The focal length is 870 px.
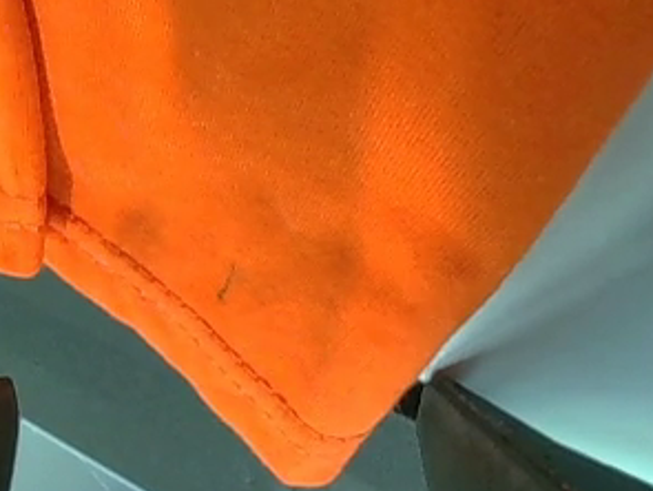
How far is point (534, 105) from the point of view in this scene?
0.302 ft

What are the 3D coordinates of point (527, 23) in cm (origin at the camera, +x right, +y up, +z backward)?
(1.9, 2.1, -8.6)

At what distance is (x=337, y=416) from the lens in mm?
139

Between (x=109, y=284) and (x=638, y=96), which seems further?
(x=109, y=284)

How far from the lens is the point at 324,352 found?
132 millimetres

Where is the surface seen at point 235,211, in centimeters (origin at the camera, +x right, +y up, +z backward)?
(-1.3, 0.5, -12.7)

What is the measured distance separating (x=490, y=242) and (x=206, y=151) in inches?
1.62

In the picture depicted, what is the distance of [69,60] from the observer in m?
0.121

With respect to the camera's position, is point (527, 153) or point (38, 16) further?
point (38, 16)

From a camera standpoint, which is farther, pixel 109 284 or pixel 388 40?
pixel 109 284

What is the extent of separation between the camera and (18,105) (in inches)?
5.06

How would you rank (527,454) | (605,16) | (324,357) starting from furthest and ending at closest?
1. (324,357)
2. (527,454)
3. (605,16)

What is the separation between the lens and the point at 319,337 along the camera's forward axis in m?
0.131

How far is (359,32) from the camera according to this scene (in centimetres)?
9.5

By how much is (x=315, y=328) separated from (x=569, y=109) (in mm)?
54

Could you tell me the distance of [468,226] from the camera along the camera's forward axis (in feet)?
0.339

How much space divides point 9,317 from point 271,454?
0.359ft

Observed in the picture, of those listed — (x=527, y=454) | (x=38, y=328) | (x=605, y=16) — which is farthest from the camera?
(x=38, y=328)

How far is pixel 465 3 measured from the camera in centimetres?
8.7

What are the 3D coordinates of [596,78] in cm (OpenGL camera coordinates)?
(2.6, 1.6, -8.8)

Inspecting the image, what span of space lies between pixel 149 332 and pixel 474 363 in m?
0.057

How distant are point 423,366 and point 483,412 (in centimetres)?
1.0
